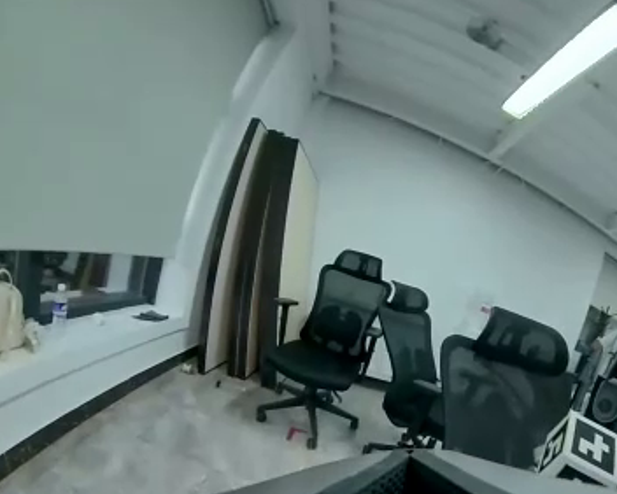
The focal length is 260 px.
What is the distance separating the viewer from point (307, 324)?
6.185 feet

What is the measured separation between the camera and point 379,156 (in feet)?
9.623

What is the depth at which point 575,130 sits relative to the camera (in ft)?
5.389

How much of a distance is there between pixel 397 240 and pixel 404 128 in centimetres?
131.5

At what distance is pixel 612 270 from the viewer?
2205 millimetres

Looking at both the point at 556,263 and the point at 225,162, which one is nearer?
the point at 225,162

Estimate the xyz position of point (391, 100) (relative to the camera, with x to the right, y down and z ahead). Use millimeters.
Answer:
(791, -1648, 2809)

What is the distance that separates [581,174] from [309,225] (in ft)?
10.064

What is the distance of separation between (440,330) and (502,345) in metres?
2.221

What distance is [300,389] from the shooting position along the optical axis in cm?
187.4

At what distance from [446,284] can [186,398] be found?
258.8 centimetres

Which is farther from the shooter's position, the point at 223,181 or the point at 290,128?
the point at 290,128

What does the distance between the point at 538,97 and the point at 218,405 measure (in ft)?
9.716

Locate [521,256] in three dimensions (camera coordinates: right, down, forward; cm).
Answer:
(243.0, -2.2, 247.0)

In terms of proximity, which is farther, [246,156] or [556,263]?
[556,263]

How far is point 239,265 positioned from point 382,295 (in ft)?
3.540

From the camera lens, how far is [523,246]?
248.4 cm

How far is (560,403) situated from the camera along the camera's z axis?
0.483 m

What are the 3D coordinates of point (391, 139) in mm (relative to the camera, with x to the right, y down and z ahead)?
(854, -1248, 2935)

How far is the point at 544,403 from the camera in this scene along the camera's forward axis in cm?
49.5

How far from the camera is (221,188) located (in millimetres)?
2017
